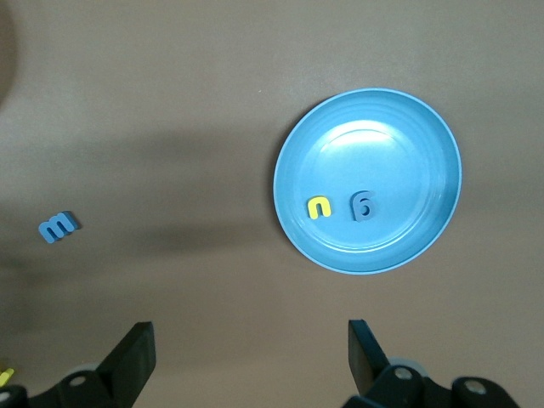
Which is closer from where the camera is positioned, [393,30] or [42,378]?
[393,30]

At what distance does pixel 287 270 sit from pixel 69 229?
24.9 cm

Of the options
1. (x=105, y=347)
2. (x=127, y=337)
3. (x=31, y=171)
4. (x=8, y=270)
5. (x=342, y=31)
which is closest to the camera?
(x=127, y=337)

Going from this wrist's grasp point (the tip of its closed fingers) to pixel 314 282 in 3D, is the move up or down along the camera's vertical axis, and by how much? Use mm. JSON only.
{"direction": "down", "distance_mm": 33}

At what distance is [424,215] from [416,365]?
0.688 ft

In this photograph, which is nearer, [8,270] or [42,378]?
[8,270]

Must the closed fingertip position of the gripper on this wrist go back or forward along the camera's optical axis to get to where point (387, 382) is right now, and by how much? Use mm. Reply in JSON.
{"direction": "back", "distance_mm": 63}

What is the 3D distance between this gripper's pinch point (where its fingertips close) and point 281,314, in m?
0.252

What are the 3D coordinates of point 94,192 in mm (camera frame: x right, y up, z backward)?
(-197, 14, -359)

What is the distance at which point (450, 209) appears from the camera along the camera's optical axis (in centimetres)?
35.1

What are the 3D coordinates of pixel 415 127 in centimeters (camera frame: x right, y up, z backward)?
(14.8, 8.2, -34.2)

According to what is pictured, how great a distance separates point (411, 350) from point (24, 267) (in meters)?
0.484

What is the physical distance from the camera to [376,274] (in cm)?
39.4

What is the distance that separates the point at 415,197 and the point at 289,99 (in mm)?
176

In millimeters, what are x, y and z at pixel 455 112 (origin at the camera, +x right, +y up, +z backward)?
(194, 100, -350)

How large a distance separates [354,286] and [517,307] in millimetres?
213

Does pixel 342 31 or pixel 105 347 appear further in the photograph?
pixel 105 347

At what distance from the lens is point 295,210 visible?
1.181 feet

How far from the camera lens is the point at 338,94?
317mm

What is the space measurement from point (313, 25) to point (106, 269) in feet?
1.147

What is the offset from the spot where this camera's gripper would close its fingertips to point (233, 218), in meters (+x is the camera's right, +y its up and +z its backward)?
(-0.035, 0.045, -0.208)

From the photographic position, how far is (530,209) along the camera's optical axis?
0.379 meters

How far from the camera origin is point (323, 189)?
36.1cm

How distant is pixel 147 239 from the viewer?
0.374 metres

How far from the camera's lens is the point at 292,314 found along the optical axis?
0.404 meters

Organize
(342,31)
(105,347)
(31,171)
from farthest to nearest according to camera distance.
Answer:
1. (105,347)
2. (31,171)
3. (342,31)

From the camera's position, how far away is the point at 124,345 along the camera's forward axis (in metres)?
0.125
